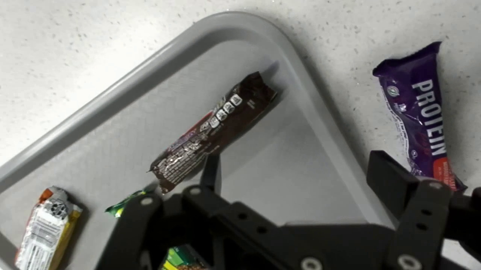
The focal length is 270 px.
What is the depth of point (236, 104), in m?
0.214
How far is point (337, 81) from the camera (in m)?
0.231
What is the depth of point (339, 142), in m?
0.230
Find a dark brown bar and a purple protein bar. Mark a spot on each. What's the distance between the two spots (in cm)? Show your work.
Dark brown bar: at (222, 127), depth ≈ 22.0 cm
Purple protein bar: at (423, 112), depth ≈ 20.8 cm
Offset across the image ≈ 15.3 cm
Depth offset = 22.0 - 20.8 = 1.2 cm
Straight-line distance = √(offset across the image² + depth offset²) = √(15.3² + 1.2²) = 15.3 cm
